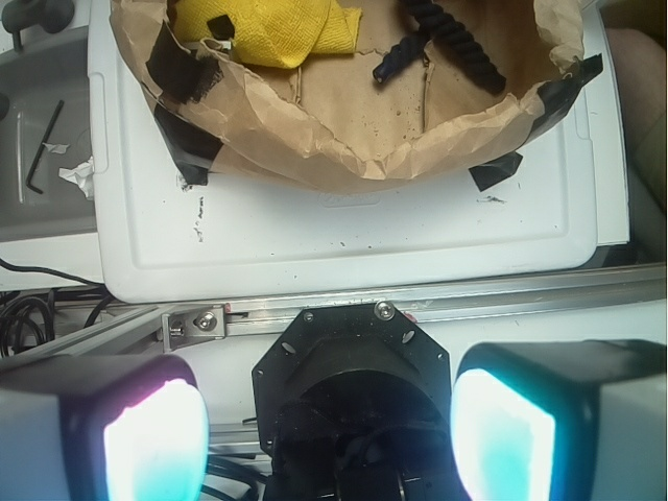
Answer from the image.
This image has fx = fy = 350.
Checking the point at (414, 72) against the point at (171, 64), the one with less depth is the point at (171, 64).
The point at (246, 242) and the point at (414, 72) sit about 8 in from each other.
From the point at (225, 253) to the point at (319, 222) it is 3 in.
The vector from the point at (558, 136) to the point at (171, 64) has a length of 12 in.
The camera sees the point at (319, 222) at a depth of 11 in.
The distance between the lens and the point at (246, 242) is 11 in.
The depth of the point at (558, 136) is 11 in.
